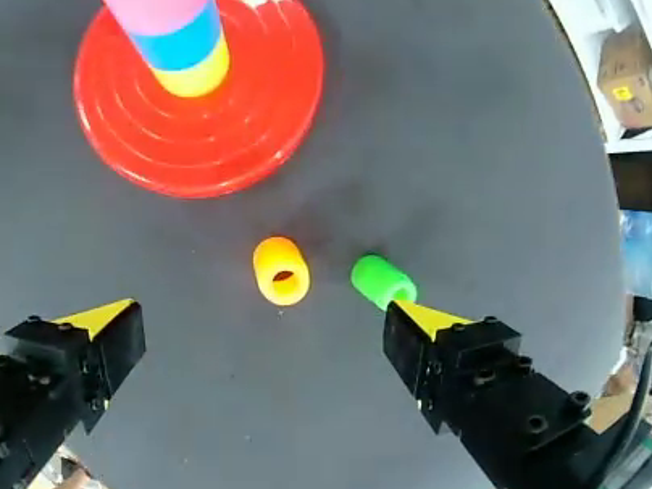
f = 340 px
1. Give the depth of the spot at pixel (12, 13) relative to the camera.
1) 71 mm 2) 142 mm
2
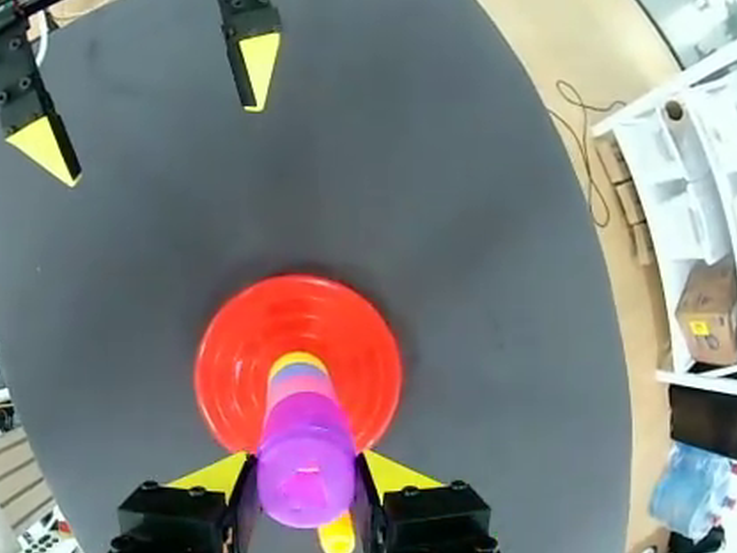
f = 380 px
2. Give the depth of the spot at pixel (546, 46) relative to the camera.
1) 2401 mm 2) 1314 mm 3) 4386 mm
2
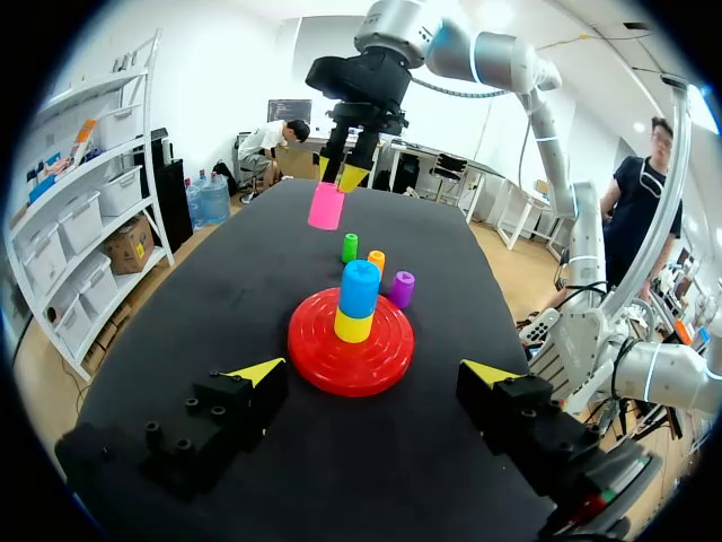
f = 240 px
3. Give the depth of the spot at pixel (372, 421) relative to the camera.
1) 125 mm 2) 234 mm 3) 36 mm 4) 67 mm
2
